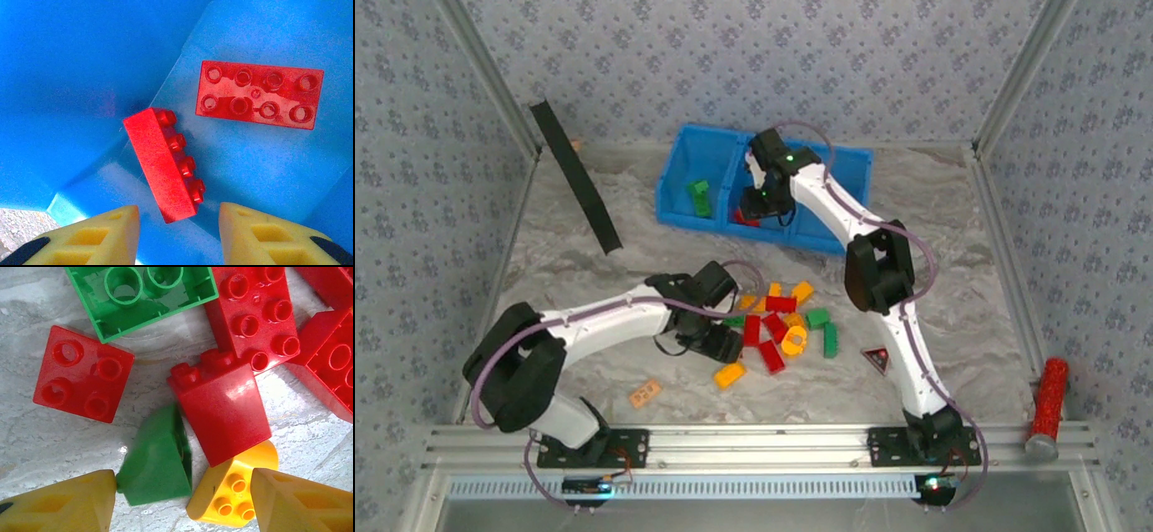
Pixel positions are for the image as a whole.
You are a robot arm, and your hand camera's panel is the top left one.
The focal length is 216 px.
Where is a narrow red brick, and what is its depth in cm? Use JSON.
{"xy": [165, 165], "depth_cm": 11.7}
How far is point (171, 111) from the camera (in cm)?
13.4
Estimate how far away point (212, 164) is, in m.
0.14
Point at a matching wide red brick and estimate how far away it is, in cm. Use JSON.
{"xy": [259, 102], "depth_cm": 11.7}
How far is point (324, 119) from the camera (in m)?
0.13
